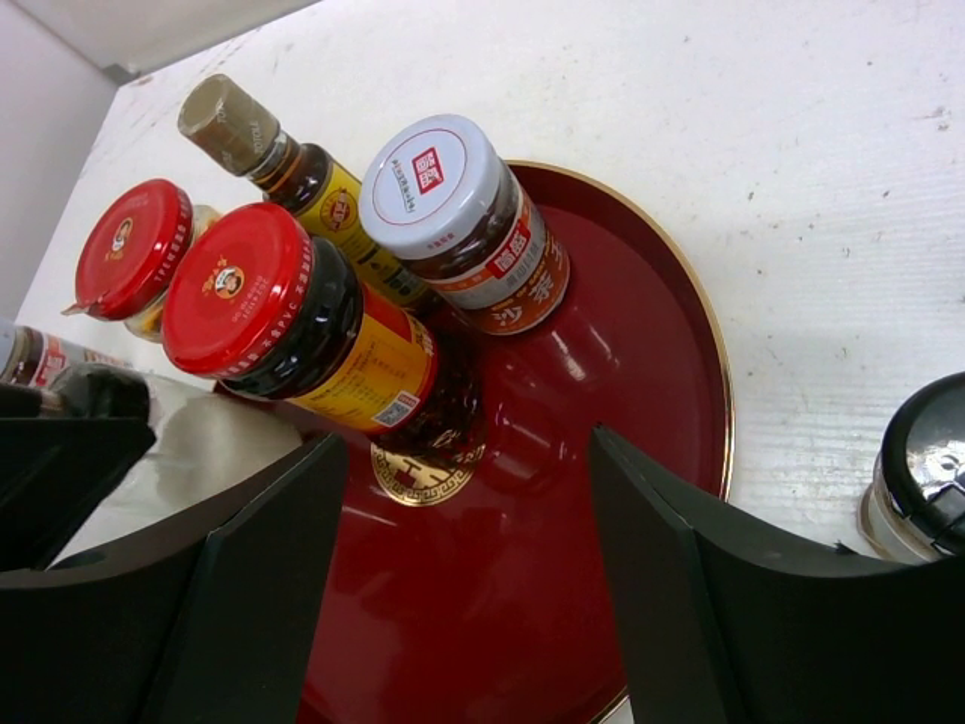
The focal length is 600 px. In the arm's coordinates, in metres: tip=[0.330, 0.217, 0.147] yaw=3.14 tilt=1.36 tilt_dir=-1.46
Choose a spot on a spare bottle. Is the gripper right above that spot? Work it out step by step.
Spare bottle: at (926, 460)
Where the gripper would land: (617, 528)
Offset right in the picture: about 0.096 m
Offset up in the picture: about -0.014 m, ignoring height (the point only appears above the landing spot because of the viewpoint)
Picture right, in the arm's axes = (cos(yaw), sin(yaw)) = (cos(3.14), sin(3.14)) = (-1.000, 0.002)
Picture up, in the arm's axes = (-sin(yaw), cos(yaw)) = (-0.002, -1.000)
Move = offset right * picture right + offset up * picture up = 0.096 * (-1.000, 0.002) + (-0.014) * (-0.002, -1.000) = (-0.096, 0.014) m
Goal = tip + move = (0.330, 0.217) + (-0.096, 0.014) = (0.234, 0.231) m
Length of the move = sqrt((-0.096)^2 + 0.014^2) = 0.097 m
Lined up (within 0.02 m)? 0.097 >= 0.02, so no
